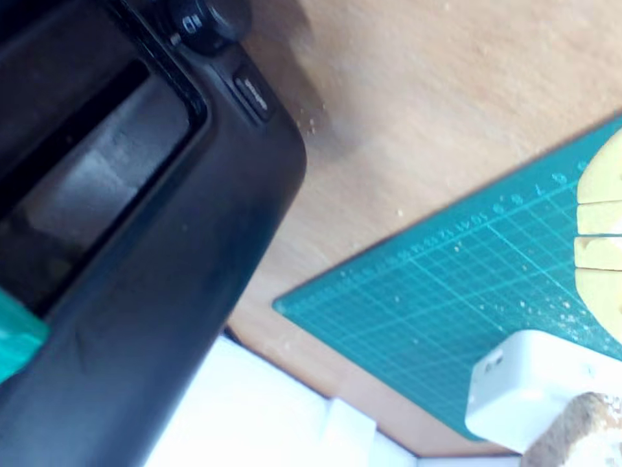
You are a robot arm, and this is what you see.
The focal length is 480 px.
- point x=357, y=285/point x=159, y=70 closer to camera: point x=159, y=70
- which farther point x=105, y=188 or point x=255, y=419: point x=255, y=419
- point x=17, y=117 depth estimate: 16.5 cm
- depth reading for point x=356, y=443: 64.3 cm
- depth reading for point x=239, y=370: 61.1 cm
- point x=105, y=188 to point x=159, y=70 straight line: 6.5 cm
